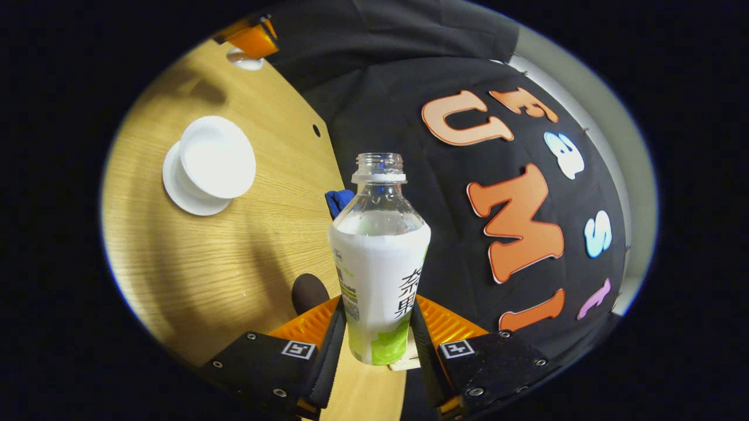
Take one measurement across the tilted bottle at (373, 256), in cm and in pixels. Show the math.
True size ≈ 4.9 cm
Edges: (331, 247), (422, 268)
Size in the image = √((422 − 331)² + (268 − 247)²) = 93 px
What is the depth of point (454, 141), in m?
0.51
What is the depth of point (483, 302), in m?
0.44
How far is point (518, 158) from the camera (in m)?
0.47
